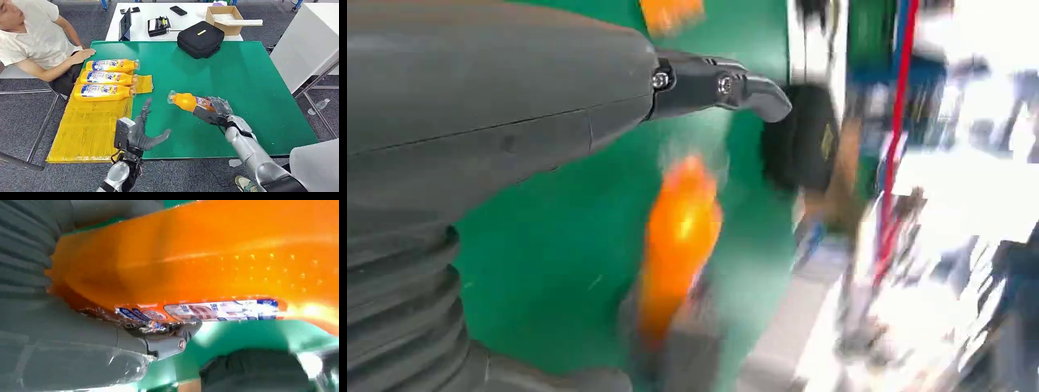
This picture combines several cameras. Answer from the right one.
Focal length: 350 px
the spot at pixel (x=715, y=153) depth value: 58.1 centimeters
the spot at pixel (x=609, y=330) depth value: 42.3 centimeters
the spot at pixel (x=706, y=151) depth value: 56.0 centimeters
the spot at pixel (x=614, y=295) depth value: 42.1 centimeters
